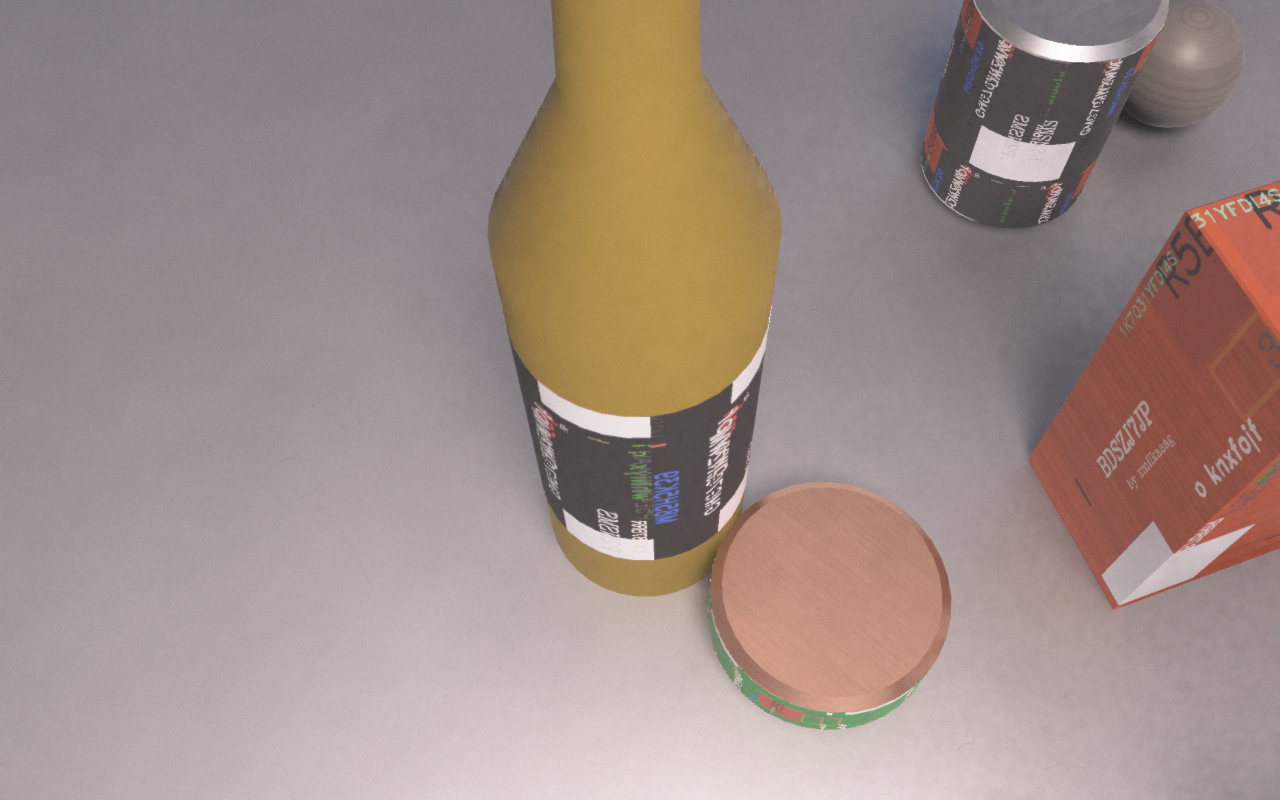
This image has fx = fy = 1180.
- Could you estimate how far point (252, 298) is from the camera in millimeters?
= 519
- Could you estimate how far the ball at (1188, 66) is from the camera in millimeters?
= 509
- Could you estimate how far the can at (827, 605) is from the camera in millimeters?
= 412
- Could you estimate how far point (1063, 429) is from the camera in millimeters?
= 438
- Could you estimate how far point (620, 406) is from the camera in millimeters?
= 314
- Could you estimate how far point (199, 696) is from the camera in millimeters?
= 437
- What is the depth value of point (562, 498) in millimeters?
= 395
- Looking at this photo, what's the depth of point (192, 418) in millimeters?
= 492
